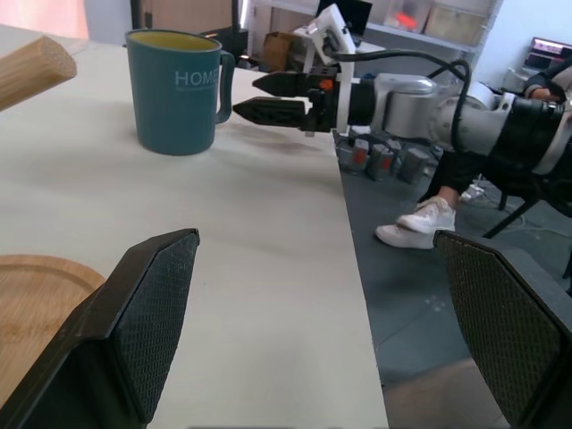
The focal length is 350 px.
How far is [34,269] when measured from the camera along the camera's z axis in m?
0.19

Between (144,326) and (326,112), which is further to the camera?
(326,112)

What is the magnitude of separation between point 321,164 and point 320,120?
0.152 feet

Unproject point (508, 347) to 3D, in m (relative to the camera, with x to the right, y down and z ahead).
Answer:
(0.044, 0.026, 0.070)

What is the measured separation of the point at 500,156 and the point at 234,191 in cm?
25.0

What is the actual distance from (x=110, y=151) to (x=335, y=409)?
0.28 meters

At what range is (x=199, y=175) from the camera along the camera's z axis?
0.32 meters

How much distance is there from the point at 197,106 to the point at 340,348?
236 mm

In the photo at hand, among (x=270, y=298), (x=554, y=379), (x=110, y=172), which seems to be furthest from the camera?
(x=110, y=172)

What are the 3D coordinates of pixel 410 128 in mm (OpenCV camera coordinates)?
(126, -89, 357)

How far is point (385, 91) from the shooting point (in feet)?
1.16

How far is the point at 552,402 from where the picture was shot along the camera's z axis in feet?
0.20

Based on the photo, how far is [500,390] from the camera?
7.1 centimetres

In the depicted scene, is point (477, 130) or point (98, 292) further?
point (477, 130)

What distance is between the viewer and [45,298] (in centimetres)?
17.7

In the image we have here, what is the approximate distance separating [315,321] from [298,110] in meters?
0.24

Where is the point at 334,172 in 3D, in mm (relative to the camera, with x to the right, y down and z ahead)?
(49, -43, 360)

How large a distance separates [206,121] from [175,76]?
5.1 centimetres

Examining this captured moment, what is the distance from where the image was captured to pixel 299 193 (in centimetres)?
32.0

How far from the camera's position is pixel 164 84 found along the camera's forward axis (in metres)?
0.30

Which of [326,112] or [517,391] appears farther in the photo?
[326,112]

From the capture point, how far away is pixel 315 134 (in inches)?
17.18

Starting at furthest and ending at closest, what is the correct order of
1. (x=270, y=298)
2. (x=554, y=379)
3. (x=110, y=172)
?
1. (x=110, y=172)
2. (x=270, y=298)
3. (x=554, y=379)
